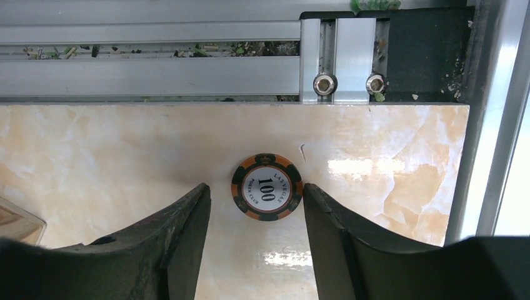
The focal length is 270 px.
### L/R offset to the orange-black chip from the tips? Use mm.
right 5

